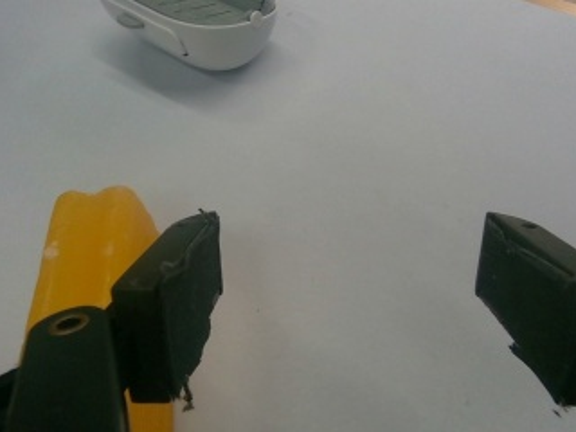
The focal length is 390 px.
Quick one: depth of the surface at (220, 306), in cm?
Maybe 20.0 centimeters.
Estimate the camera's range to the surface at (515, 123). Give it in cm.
It's 24.8 centimeters away.
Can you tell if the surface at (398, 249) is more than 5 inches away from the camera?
yes
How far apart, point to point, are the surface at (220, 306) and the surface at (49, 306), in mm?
Best guess: 81 millimeters.
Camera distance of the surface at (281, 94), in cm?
I'd estimate 27.7 centimeters.
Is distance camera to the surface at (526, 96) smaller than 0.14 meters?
no
